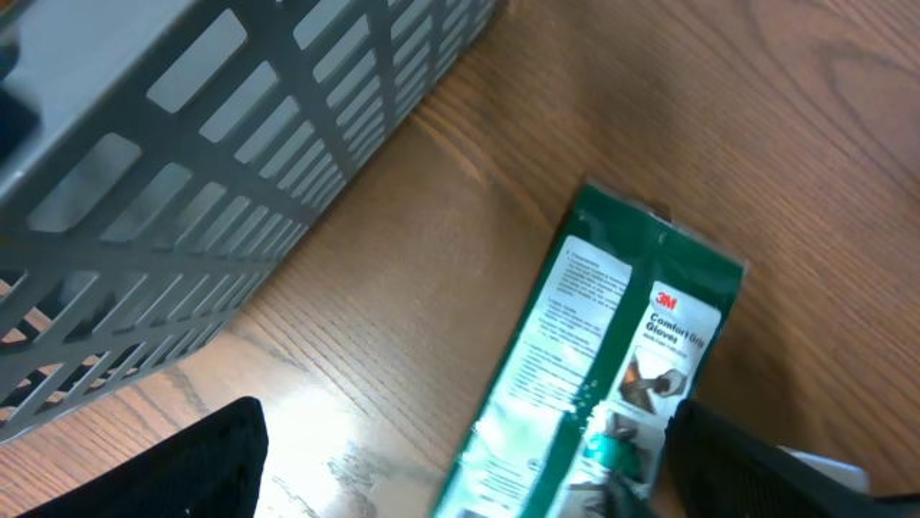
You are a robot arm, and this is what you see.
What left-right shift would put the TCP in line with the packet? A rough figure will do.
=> right: 0.13 meters
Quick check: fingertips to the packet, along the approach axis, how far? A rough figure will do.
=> 0.22 meters
